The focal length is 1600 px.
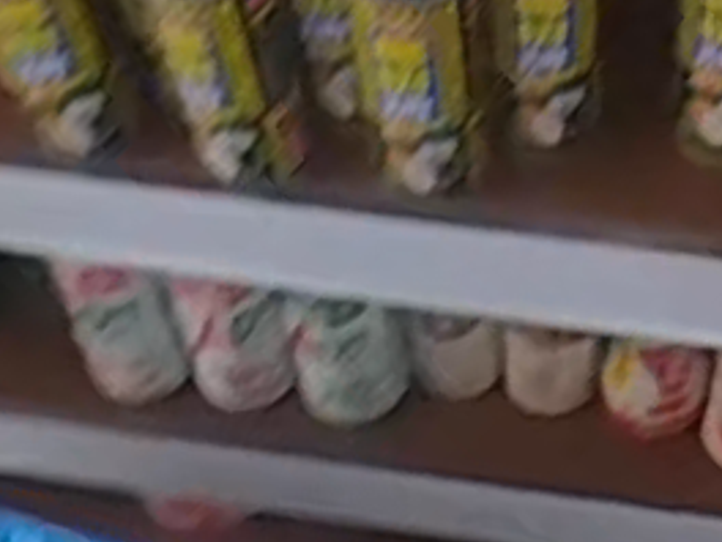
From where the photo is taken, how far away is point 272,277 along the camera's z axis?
72.1 centimetres

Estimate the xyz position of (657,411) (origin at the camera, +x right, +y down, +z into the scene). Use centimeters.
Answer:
(17.1, 8.1, 91.3)

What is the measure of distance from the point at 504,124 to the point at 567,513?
13.68 inches

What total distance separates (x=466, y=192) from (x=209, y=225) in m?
0.115

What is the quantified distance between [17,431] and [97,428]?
0.048 m

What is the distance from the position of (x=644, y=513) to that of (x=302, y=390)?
217mm

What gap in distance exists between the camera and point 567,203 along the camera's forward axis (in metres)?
0.690

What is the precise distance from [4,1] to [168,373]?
0.354 m

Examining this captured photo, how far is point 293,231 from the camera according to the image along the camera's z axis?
70.9cm

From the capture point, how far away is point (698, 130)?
680 millimetres

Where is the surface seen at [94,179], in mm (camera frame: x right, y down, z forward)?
(-116, -40, 716)

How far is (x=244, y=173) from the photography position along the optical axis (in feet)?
2.278

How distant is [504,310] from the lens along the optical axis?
70.7 cm

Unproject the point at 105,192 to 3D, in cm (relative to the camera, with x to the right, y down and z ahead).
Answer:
(-11.1, -3.4, 71.6)

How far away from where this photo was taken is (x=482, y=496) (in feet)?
3.150

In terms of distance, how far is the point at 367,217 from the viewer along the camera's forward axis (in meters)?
0.700

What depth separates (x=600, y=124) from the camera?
26.99 inches

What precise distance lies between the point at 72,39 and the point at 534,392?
1.293ft
